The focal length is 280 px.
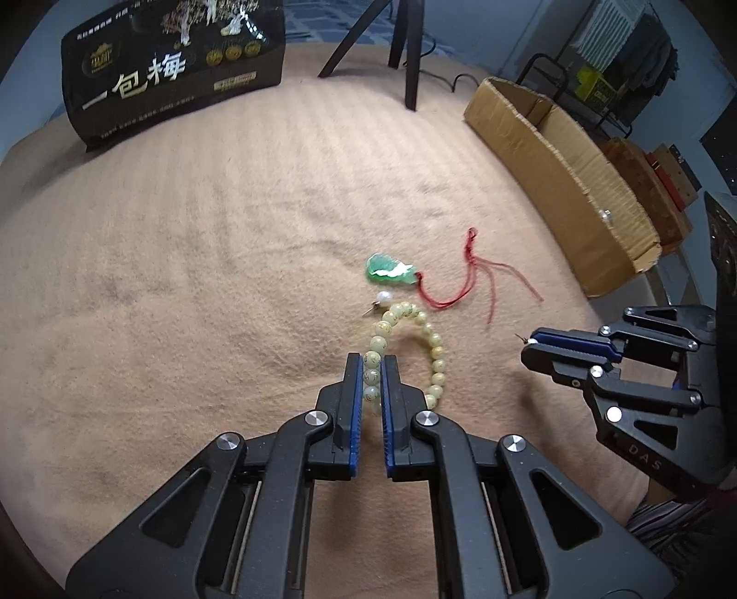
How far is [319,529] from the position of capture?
0.105 m

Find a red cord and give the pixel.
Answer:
(470, 252)

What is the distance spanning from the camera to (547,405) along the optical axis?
0.159 m

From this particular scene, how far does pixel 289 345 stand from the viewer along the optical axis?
14.1cm

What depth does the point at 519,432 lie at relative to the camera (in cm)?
14.8

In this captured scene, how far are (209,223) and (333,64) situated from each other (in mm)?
265

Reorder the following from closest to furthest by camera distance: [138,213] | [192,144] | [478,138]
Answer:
[138,213], [192,144], [478,138]

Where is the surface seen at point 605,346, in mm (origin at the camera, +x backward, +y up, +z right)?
(-114, -30, 128)

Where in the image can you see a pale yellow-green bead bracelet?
[433,349]

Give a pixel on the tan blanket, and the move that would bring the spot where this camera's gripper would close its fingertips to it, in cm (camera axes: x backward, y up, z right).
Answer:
(184, 276), offset (-1.1, 4.4, -10.8)

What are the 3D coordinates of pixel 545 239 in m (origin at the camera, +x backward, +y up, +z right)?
(-0.225, 0.048, 0.163)

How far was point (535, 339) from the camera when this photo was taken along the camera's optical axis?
0.148m

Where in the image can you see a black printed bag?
(170, 69)

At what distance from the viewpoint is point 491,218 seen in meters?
0.215

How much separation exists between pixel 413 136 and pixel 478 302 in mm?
172

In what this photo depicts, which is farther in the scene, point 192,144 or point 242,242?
point 192,144

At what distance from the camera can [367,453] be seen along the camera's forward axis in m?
0.127

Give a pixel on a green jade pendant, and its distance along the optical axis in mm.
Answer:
(389,271), 170 mm

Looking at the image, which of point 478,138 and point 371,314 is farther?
point 478,138

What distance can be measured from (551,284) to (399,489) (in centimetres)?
19.3

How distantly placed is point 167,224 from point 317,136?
0.140 metres

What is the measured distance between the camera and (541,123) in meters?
0.318
